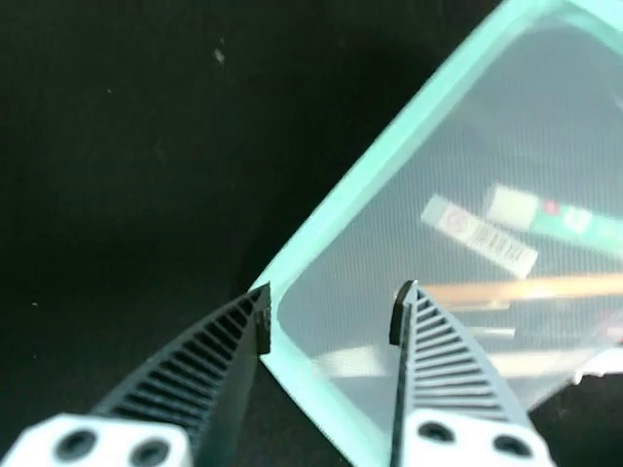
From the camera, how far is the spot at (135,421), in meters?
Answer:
The depth is 0.083 m.
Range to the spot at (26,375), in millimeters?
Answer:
Approximately 235 mm.
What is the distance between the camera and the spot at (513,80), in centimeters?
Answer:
About 23.0 cm.
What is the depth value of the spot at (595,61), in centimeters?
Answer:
Looks like 22.9 cm.
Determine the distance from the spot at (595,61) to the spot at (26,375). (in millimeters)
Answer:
Close to 340 mm.
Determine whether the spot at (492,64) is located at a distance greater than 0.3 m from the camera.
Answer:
no
